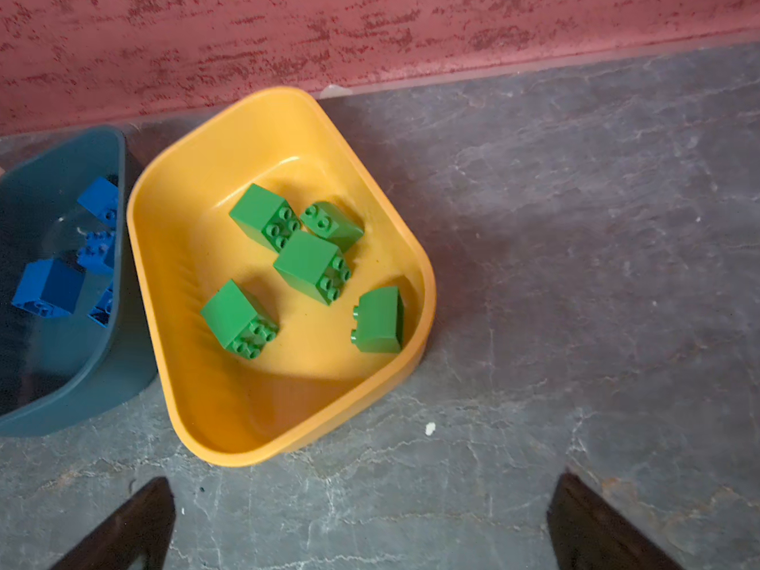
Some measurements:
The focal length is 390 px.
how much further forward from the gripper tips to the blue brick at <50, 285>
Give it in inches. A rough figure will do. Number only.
10
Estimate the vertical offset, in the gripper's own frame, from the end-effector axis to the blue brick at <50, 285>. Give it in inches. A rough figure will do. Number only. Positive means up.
-3
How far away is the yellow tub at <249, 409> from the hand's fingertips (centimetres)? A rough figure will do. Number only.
19
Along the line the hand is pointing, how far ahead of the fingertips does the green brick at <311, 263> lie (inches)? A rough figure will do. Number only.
7
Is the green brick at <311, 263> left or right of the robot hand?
left
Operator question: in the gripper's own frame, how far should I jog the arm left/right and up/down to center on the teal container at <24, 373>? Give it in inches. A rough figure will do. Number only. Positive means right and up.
(-11, -5)
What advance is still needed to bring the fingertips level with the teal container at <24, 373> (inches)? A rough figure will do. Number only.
8
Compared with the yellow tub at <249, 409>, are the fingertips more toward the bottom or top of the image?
bottom
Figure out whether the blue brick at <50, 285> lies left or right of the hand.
left
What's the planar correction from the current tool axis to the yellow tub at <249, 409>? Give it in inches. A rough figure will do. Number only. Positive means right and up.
(-3, -4)
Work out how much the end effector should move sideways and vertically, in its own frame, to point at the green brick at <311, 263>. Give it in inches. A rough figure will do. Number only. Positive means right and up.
(-1, -1)
